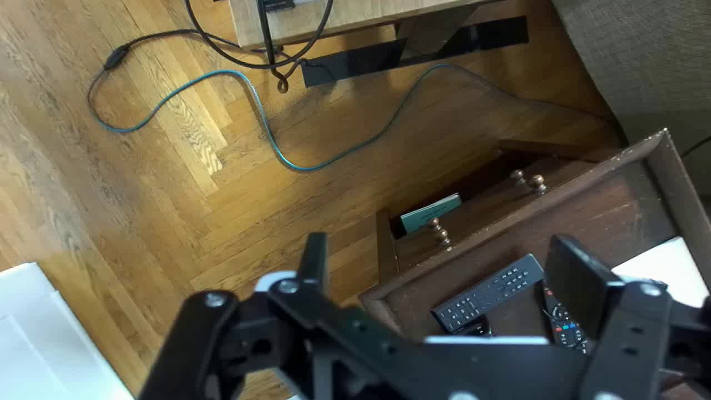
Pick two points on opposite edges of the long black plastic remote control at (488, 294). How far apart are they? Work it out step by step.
Physical size ≈ 4.3 cm
Edge pixels: (481, 281), (495, 306)
Apparent size = √((495 - 481)² + (306 - 281)²) = 29 px
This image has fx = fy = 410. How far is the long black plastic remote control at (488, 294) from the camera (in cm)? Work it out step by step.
Distance from the camera = focal length × physical size / apparent size = 410 × 4.3 / 29 = 60.8 cm
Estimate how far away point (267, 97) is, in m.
1.302
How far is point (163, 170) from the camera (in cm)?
135.6
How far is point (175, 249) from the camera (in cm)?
140.5
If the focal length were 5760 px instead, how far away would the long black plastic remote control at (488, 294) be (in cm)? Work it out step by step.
Distance from the camera = focal length × physical size / apparent size = 5760 × 4.3 / 29 = 854.1 cm
